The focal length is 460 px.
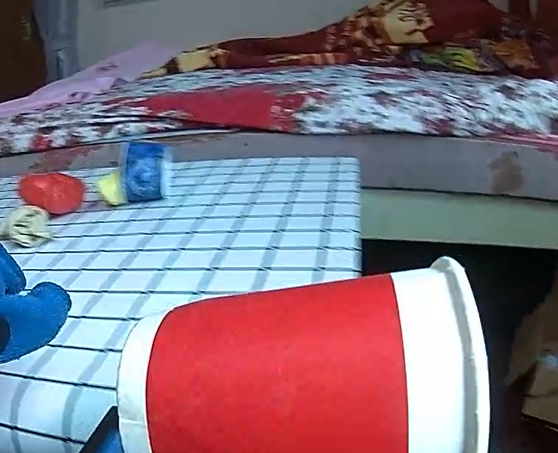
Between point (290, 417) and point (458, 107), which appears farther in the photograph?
point (458, 107)

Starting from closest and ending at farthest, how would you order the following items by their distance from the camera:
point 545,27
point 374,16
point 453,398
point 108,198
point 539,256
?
point 453,398 < point 108,198 < point 539,256 < point 545,27 < point 374,16

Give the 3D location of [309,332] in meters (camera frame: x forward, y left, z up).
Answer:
(0.092, -0.006, -0.022)

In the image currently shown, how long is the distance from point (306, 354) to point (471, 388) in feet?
0.111

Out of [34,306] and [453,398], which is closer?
[453,398]

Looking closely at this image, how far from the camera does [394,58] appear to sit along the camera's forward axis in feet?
4.741

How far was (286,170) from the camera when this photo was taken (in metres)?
0.637

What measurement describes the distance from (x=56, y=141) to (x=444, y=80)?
3.011ft

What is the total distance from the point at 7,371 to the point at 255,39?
5.591 ft

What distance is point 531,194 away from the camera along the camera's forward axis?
72.0cm

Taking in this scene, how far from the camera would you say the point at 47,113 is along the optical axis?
2.812 ft

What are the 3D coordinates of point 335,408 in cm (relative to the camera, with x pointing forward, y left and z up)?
(8.3, -1.1, -3.5)

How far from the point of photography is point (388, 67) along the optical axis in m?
1.364

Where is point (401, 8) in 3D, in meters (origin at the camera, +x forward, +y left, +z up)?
(1.482, -0.430, 0.805)

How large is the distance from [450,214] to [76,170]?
0.706m

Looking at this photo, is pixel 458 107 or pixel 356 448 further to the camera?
pixel 458 107

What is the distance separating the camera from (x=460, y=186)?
741mm

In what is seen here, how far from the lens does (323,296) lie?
9.9 centimetres

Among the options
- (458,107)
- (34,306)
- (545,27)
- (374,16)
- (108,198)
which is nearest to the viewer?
(34,306)

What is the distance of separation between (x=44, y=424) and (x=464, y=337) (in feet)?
0.854

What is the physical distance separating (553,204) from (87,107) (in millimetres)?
923

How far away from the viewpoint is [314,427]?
8.3 centimetres

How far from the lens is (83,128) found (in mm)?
814
